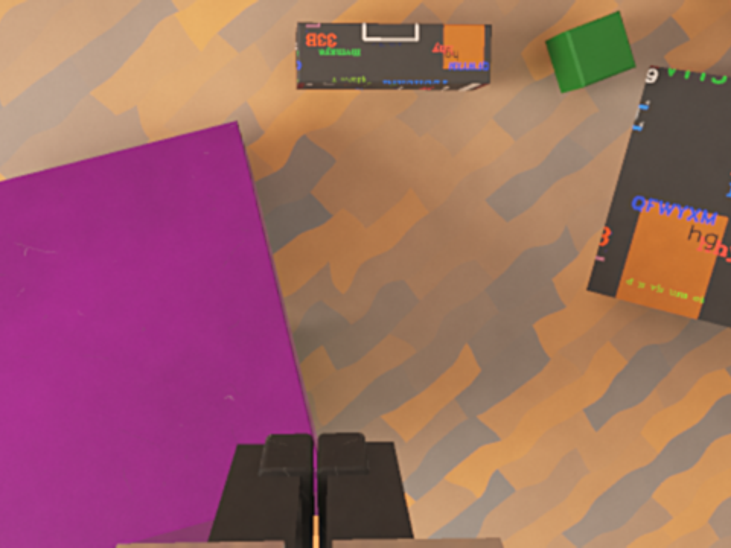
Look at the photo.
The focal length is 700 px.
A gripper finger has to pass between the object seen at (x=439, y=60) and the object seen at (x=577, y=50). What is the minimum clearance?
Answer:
About 2.8 cm.
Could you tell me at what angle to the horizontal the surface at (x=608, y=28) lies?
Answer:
About 0 deg.
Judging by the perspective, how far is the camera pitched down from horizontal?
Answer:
About 79 deg.
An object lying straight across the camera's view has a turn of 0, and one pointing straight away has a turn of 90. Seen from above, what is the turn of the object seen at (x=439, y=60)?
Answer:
About 0 deg.
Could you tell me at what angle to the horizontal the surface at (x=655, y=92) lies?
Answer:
About 27 deg.
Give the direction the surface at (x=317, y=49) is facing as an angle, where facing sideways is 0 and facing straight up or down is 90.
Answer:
About 90 deg.
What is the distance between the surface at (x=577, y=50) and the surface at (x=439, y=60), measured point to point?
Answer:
About 5.2 cm.
